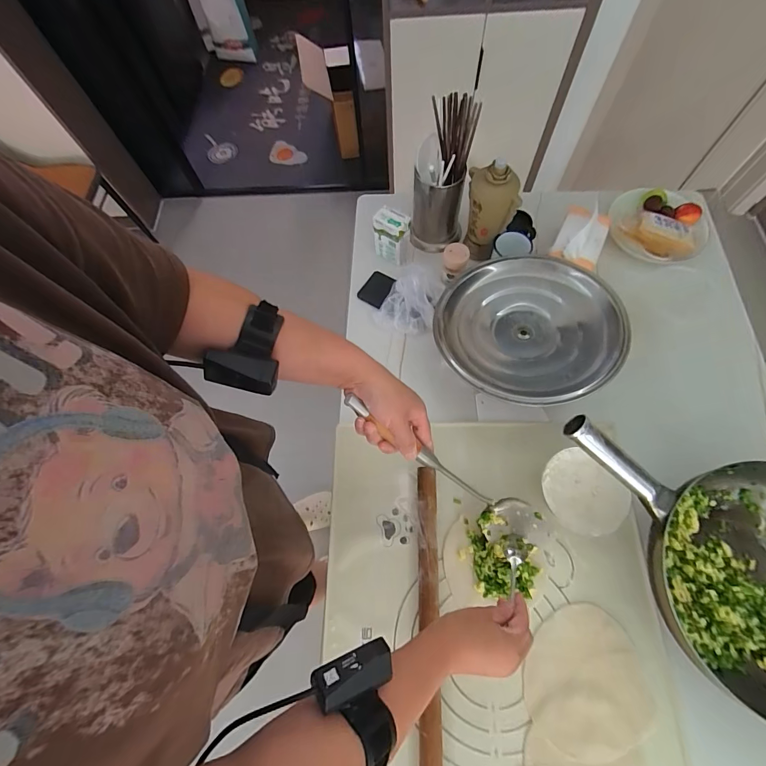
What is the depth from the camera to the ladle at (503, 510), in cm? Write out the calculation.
Edges: (345, 405), (548, 532)
Real size parallel to the image plane ≈ 32.3 cm
Apparent size = √((548 - 345)² + (532 - 405)²) = 239 px
Focal length ≈ 380 px
Distance from the camera = focal length × real size / apparent size = 380 × 32.3 / 239 = 51.4 cm
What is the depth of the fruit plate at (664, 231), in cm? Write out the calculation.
Edges: (609, 228), (709, 227)
Real size parallel to the image plane ≈ 20.4 cm
Apparent size = √((709 - 609)² + (228 - 227)²) = 100 px
Distance from the camera = focal length × real size / apparent size = 380 × 20.4 / 100 = 77.5 cm
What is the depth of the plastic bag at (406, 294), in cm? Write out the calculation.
Edges: (430, 270), (396, 329)
Real size parallel to the image plane ≈ 13.1 cm
Apparent size = √((430 - 396)² + (329 - 270)²) = 68 px
Distance from the camera = focal length × real size / apparent size = 380 × 13.1 / 68 = 73.2 cm
